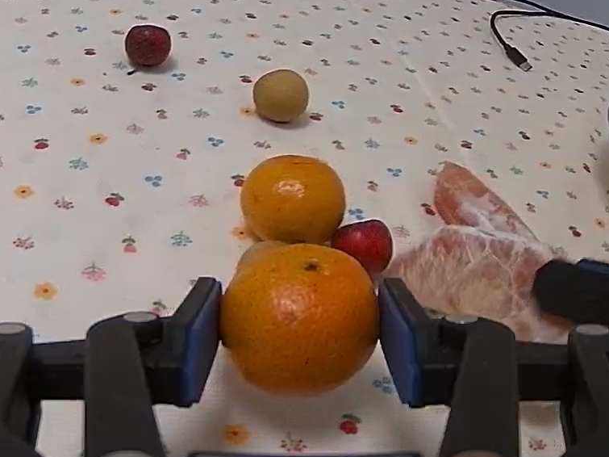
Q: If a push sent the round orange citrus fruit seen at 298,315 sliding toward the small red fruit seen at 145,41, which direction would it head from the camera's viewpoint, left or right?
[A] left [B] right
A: [A]
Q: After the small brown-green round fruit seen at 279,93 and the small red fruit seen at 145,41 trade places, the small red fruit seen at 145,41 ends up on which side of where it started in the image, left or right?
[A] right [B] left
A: [A]
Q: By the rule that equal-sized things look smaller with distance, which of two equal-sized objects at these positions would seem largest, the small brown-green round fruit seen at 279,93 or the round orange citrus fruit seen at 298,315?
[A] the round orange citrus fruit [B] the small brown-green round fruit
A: [A]
